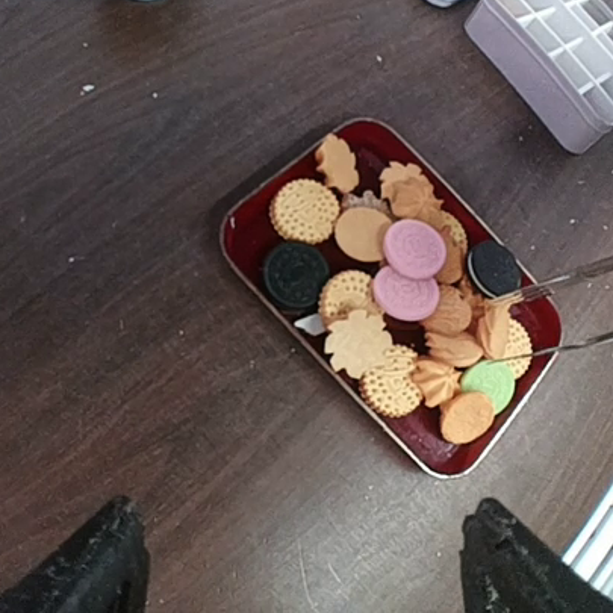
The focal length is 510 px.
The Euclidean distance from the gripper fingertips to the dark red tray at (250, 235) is 0.267 metres.
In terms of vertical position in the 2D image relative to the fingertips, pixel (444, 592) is further down.
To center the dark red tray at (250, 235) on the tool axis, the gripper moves 0.037 metres to the left and 0.038 metres down.
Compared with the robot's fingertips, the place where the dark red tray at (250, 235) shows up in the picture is higher.
